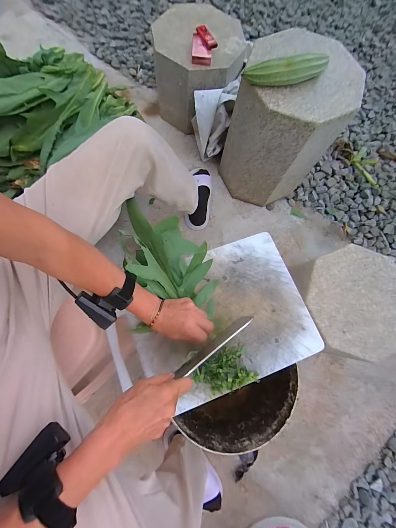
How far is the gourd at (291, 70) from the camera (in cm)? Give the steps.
Endpoints: (242, 75), (328, 62)
Physical size: about 18.7 cm
Apparent size = sqrt((328 - 242)^2 + (75 - 62)^2) = 87 px
Focal length: about 240 px
Distance = focal length * physical size / apparent size = 240 * 18.7 / 87 = 51.6 cm
